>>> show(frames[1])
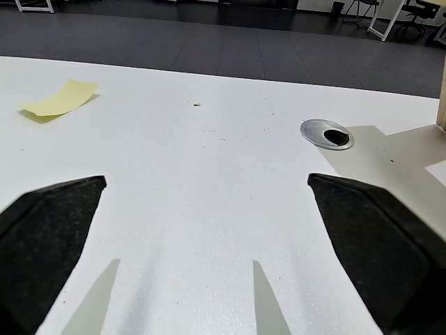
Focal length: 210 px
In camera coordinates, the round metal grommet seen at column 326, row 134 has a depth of 0.26 meters.
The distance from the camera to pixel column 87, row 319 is 0.11 meters.
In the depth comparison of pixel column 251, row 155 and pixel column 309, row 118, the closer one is pixel column 251, row 155.
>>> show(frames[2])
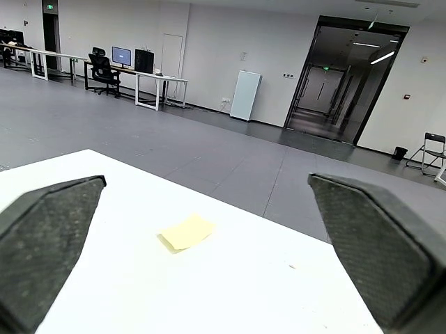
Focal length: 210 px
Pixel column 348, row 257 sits 0.07 meters from the camera.
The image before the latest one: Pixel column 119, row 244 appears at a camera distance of 0.15 meters.
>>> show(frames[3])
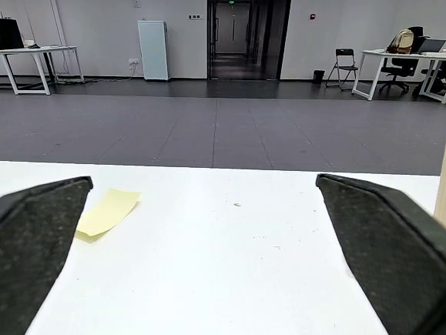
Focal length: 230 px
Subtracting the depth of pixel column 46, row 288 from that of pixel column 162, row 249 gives 0.18 meters.
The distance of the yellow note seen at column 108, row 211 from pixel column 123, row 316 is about 0.14 meters.
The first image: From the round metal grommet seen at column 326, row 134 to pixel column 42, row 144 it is 0.31 meters.
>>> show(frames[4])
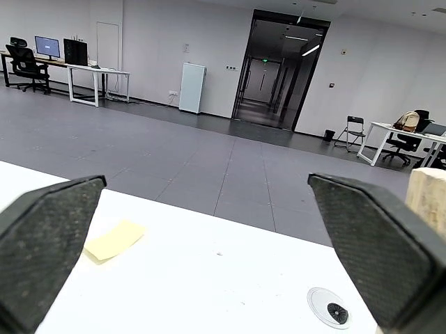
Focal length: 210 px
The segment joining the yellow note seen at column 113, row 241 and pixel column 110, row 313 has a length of 0.11 meters.
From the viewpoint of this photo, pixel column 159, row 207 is 0.43 meters away.
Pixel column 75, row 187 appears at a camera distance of 0.08 meters.
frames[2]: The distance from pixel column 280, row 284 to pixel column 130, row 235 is 0.23 meters.
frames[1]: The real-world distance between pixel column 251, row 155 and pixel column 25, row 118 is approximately 0.26 meters.
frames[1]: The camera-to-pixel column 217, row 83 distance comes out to 0.34 meters.
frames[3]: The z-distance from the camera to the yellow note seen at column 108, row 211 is 0.29 meters.
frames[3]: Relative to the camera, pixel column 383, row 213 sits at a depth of 0.06 meters.
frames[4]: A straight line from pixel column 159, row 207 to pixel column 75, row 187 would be 0.37 meters long.
